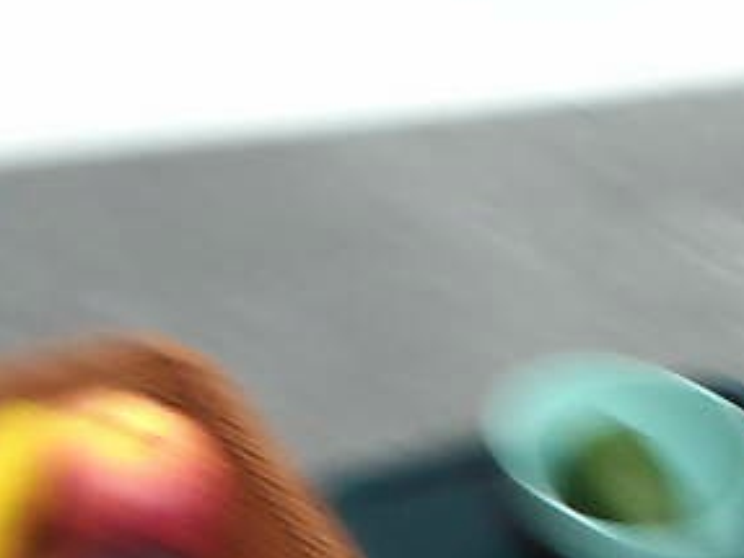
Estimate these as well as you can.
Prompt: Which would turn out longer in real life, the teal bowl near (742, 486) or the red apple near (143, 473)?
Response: teal bowl

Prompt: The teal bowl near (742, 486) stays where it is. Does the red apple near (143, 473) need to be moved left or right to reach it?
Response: right

